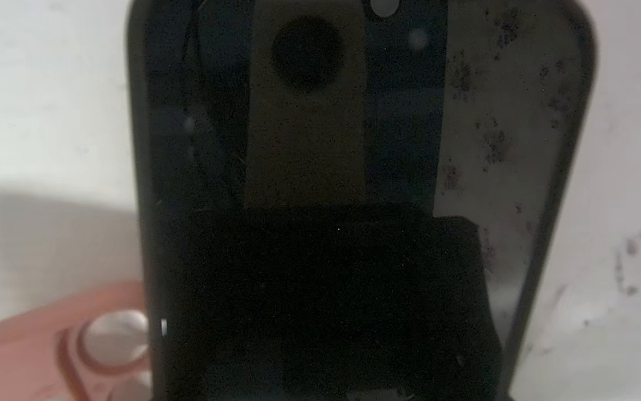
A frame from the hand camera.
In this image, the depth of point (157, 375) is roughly 8 cm.
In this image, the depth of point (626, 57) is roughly 7 cm.
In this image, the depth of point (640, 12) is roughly 7 cm.
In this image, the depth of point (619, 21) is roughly 7 cm.
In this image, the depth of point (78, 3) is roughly 7 cm.
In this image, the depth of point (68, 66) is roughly 8 cm.
